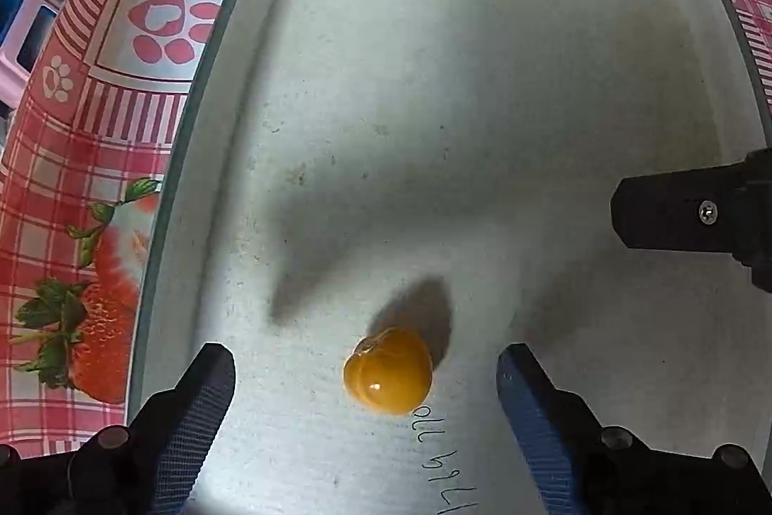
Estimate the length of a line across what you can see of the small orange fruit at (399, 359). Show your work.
True span ≈ 2.7 cm
Edges: (365, 407), (419, 333)
Apparent span = √((419 − 365)² + (407 − 333)²) = 92 px
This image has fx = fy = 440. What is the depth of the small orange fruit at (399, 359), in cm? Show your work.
Distance from the camera = focal length × true span / apparent span = 440 × 2.7 / 92 = 12.9 cm
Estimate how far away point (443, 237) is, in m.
0.142
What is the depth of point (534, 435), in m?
0.086
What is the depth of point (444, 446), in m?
0.125
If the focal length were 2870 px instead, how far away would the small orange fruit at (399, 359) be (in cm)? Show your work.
Distance from the camera = focal length × true span / apparent span = 2870 × 2.7 / 92 = 84.2 cm
